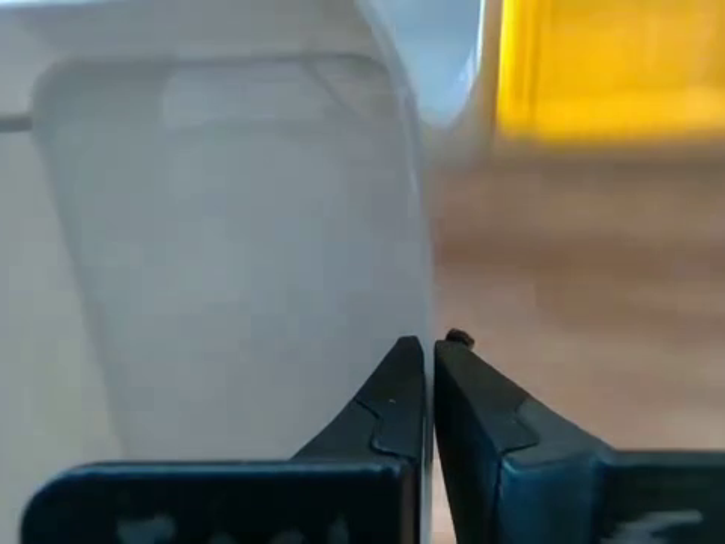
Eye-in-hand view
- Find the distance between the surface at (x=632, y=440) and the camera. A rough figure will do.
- Approx. 28 cm.
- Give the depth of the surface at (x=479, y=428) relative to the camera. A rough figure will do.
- Approx. 7 cm.
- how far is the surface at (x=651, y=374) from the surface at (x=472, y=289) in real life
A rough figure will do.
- Approx. 12 cm.
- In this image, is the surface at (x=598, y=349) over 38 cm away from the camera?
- Nope.
